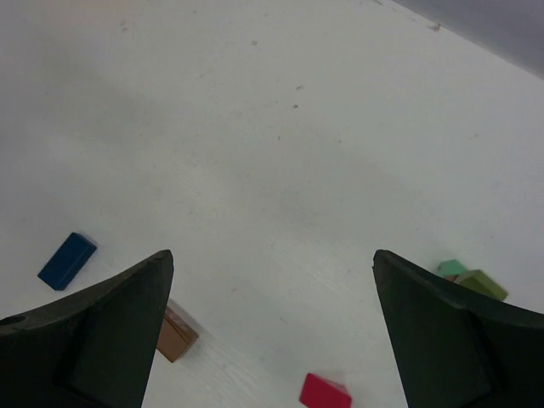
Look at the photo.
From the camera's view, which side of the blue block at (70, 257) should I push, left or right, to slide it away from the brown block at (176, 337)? right
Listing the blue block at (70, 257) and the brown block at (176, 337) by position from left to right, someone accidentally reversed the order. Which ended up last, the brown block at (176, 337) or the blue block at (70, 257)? the blue block
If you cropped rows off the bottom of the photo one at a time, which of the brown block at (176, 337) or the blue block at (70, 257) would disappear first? the brown block
